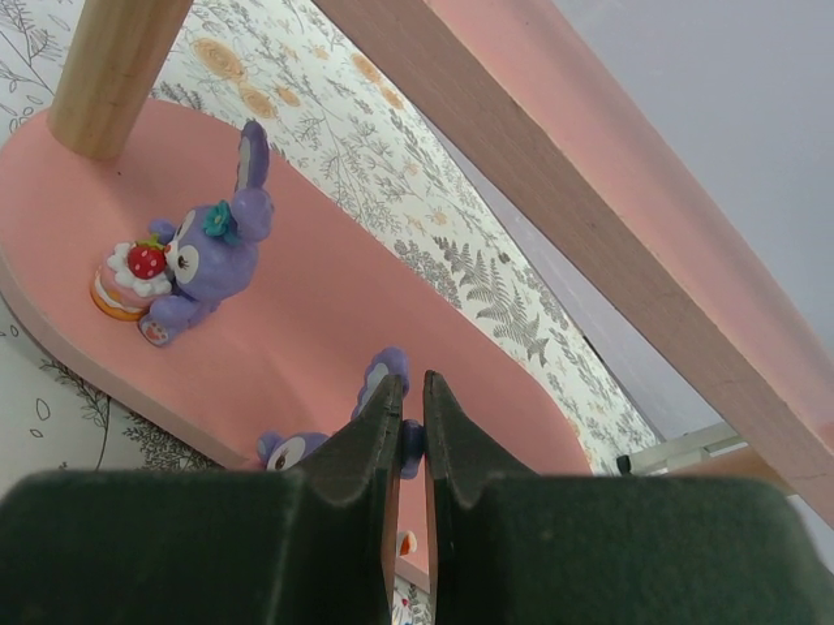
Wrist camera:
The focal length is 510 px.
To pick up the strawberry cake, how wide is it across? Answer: It measures about 2.2 cm.
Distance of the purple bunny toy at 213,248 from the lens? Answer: 17.6 cm from the camera.
